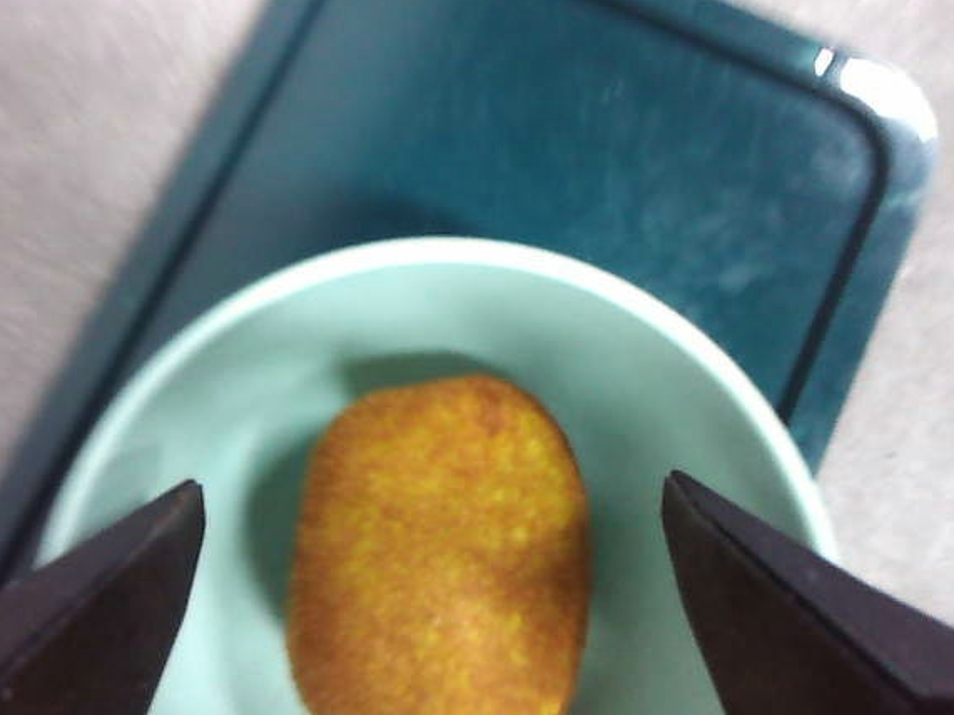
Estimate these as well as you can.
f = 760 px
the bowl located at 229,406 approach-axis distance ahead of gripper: 1.2 inches
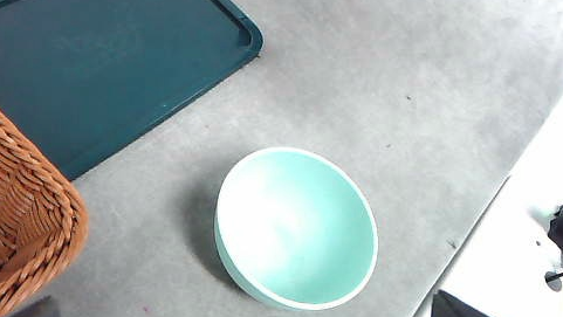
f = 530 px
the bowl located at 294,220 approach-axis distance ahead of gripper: 11.3 inches
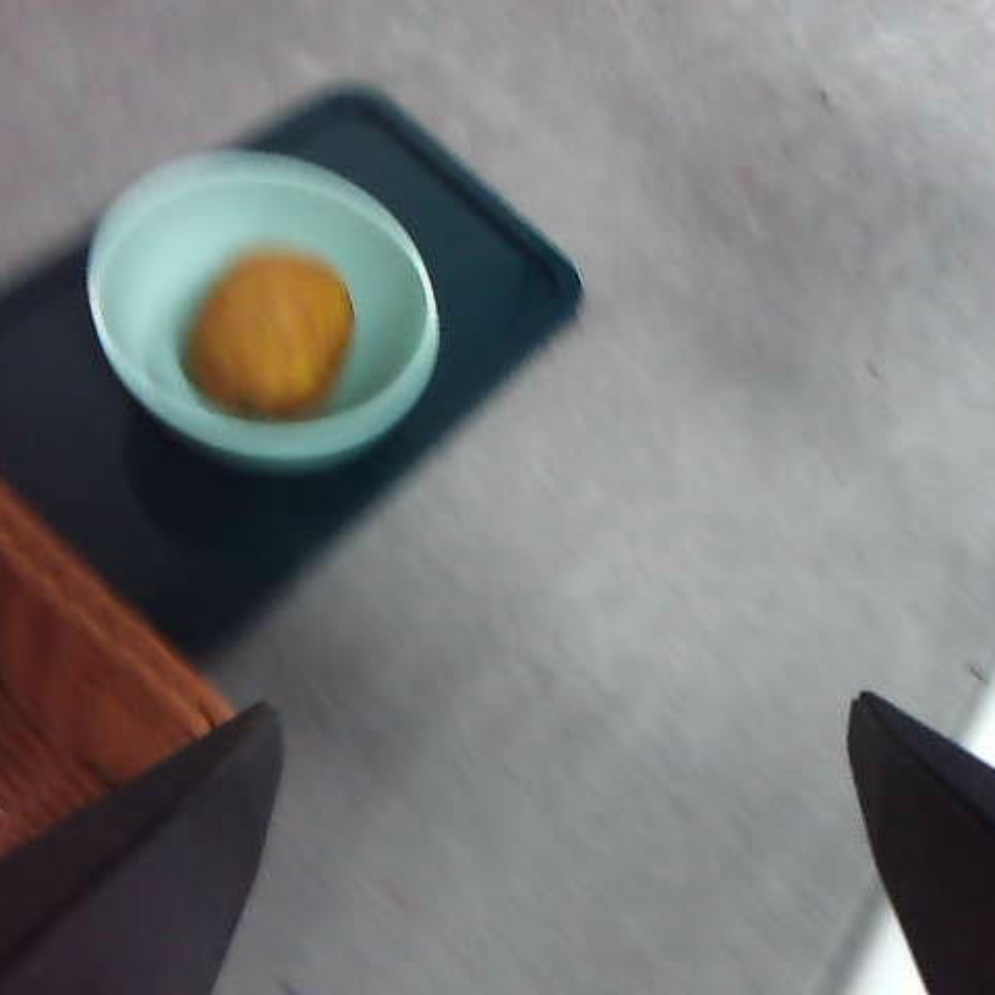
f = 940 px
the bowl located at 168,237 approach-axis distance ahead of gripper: 10.8 inches
